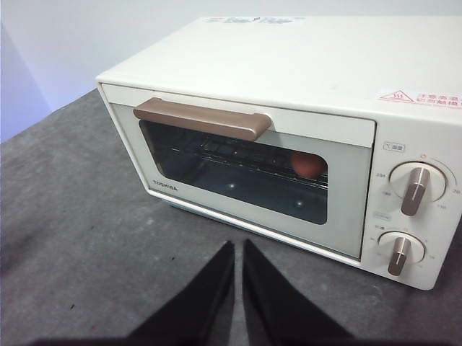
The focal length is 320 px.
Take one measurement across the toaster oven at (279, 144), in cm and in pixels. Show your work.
True size ≈ 27.0 cm
Edges: (279, 18), (279, 240)
Size in the image = 240 - 18 = 222 px
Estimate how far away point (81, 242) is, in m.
0.45
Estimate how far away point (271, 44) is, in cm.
34.7
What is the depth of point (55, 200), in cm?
53.3
